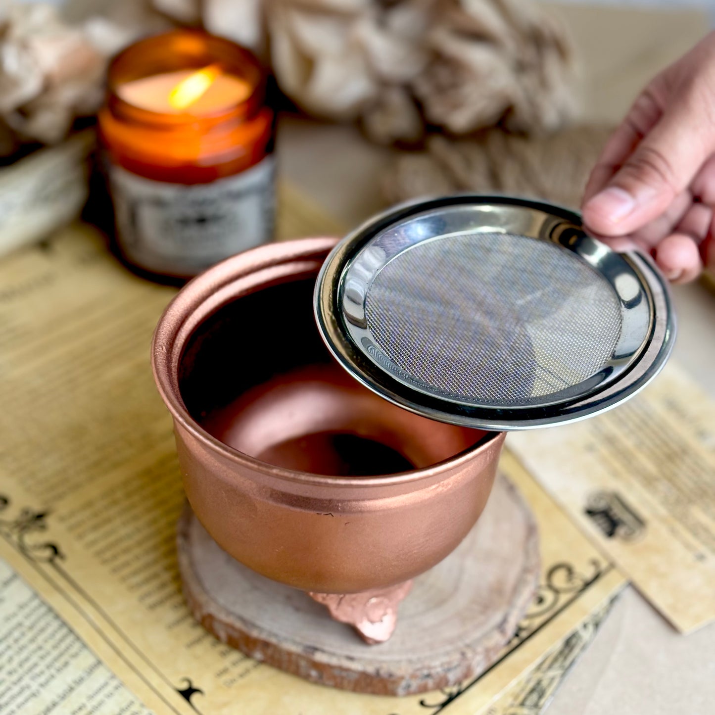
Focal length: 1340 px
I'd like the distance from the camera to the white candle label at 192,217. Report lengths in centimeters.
51 cm.
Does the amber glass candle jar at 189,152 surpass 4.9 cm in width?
Yep.
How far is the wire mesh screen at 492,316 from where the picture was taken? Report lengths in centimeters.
40 cm.
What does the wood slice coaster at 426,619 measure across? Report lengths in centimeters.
10 cm.
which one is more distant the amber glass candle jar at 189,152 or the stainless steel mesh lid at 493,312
The amber glass candle jar.
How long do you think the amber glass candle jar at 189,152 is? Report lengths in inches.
4 in.
